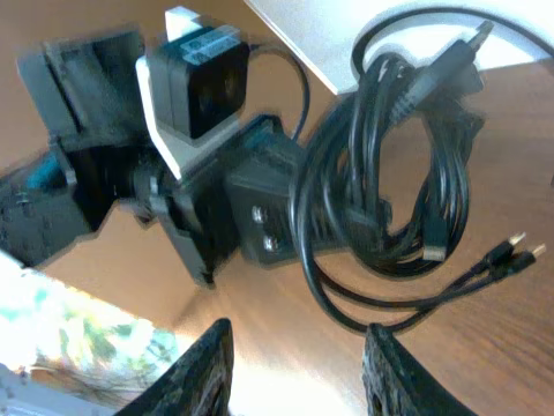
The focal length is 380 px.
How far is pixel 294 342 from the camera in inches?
24.19

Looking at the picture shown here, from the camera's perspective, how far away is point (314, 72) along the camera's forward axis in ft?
3.474

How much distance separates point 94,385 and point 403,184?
8.794 feet

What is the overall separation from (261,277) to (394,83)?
70.1 centimetres

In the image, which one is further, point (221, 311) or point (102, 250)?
point (102, 250)

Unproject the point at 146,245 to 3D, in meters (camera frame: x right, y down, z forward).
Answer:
(-0.329, 0.094, 0.969)

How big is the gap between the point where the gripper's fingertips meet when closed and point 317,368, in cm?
49.2

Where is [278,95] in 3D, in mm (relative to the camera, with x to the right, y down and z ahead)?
(7, -311, 1035)

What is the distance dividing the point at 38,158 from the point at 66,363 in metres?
2.669

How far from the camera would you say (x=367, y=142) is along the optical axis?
16.3cm

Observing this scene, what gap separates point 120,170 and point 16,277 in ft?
0.348

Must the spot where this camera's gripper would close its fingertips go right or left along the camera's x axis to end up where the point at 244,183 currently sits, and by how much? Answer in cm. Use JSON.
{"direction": "left", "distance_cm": 2.3}

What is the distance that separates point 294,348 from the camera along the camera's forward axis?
605mm

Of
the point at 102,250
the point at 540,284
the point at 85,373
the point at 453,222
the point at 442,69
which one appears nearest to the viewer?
the point at 442,69

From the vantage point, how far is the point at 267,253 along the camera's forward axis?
213 mm

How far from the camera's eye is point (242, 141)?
0.733 feet

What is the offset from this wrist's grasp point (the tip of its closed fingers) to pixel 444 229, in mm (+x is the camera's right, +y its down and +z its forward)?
(75, -24, 81)

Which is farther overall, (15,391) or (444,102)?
(15,391)

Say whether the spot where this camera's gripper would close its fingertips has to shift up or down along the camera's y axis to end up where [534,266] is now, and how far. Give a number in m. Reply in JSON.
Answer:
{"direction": "down", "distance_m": 0.028}

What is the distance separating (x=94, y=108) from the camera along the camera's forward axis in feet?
0.762

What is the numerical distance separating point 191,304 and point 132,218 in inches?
10.87

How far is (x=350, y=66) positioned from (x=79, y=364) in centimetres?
253.9

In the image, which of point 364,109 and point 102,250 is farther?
point 102,250

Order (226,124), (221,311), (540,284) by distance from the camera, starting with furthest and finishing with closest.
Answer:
(221,311)
(540,284)
(226,124)

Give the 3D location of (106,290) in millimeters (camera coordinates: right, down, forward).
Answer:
(-420, 204, 956)

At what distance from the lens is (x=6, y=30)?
0.774 m

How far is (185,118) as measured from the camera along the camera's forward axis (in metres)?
0.173
